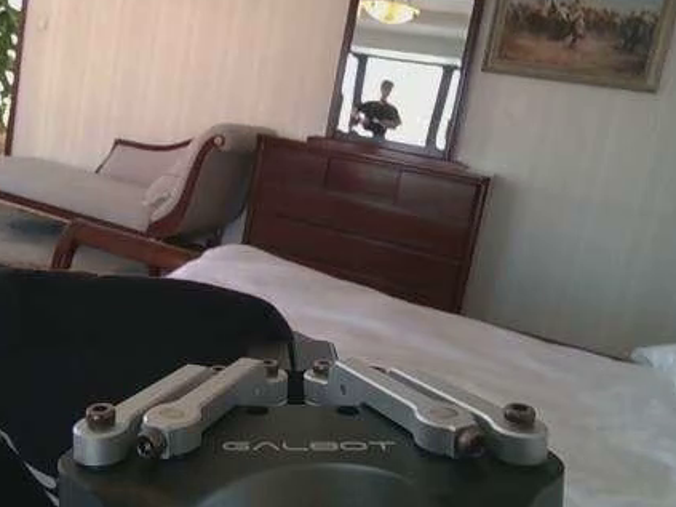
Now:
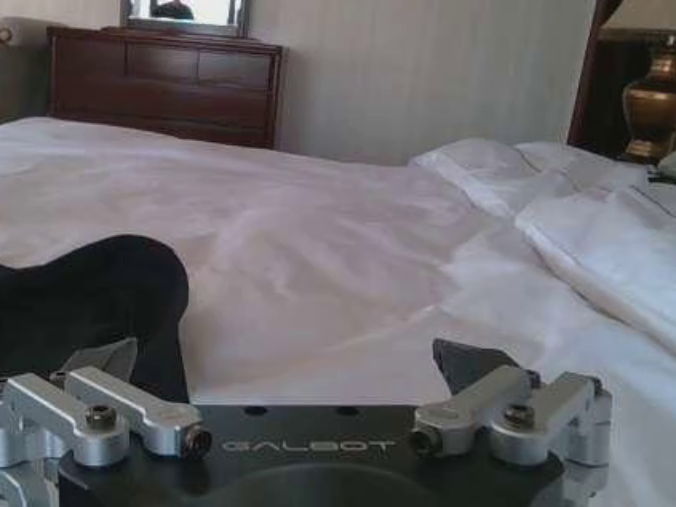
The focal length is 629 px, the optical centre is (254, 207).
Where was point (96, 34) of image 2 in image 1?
[302, 146]
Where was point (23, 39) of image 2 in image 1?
[234, 145]
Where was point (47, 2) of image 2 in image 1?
[260, 107]
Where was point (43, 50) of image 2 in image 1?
[251, 155]
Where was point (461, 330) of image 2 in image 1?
out of view
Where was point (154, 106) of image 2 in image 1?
[348, 220]
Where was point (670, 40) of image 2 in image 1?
out of view
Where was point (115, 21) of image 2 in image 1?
[322, 130]
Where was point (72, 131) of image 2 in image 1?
[271, 276]
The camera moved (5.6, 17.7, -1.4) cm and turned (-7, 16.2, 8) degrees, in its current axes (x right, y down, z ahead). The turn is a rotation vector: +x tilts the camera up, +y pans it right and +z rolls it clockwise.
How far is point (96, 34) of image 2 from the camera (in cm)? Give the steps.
In image 1: (302, 146)
Lens distortion: small
Corrected for the turn = (302, 146) rotated by (7, -16.2, -8) degrees = (107, 71)
Disparity in y = 71 - 34 = 37 px
Pixels from centre = 71 - 207 = -136 px
Depth = (focal length * move down - pixels from centre * move ahead) / disparity = (629 * 17.7 - (-136) * (-1.4)) / 37 = (11133.3 - 190.4) / 37 = 10942.9 / 37 = 295.8 cm
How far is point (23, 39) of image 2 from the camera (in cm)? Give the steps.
In image 1: (234, 145)
Lens distortion: small
Corrected for the turn = (234, 145) rotated by (7, -16.2, -8) degrees = (32, 77)
Disparity in y = 77 - 39 = 38 px
Pixels from centre = 77 - 207 = -130 px
Depth = (focal length * move down - pixels from centre * move ahead) / disparity = (629 * 17.7 - (-130) * (-1.4)) / 38 = (11133.3 - 182) / 38 = 10951.3 / 38 = 288.2 cm
